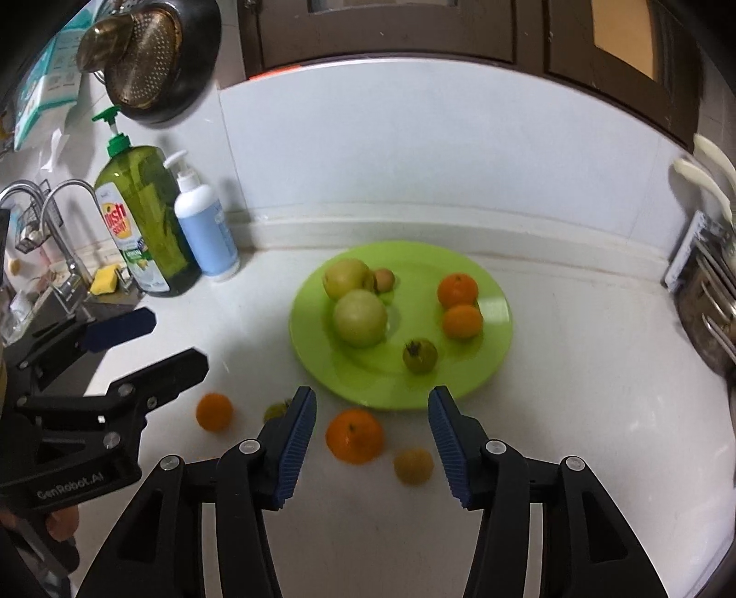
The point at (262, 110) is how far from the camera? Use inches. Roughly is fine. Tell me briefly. The point at (262, 110) has a depth from the camera of 10 inches.
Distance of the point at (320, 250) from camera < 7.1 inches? No
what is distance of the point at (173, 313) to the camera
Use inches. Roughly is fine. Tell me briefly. From the viewpoint of this photo, the point at (173, 313) is 13 inches away.
